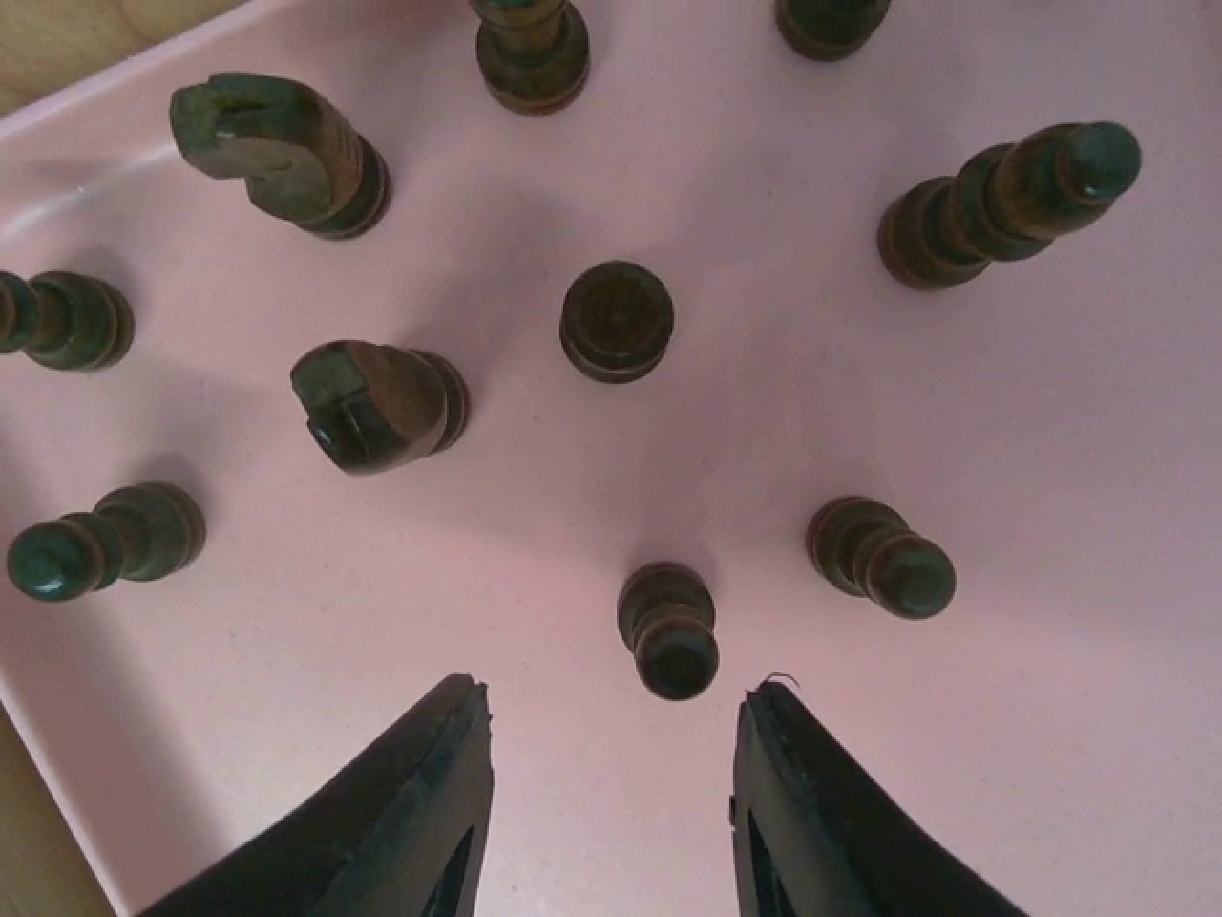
In this image, which is closer: the dark pawn at pixel (1028, 191) or the pink tray? Reply in plain English.

Of the dark pawn at pixel (1028, 191) and the pink tray, the camera is closer to the dark pawn.

Tell me the distance between the pink tray at pixel (1028, 409) and the dark pawn at pixel (1028, 191). Reply in plain English.

The estimated distance from the dark pawn at pixel (1028, 191) to the pink tray at pixel (1028, 409) is 5cm.

Does the dark pawn at pixel (1028, 191) measure wider than 3cm across? Write 1 for yes and 0 for no.

0

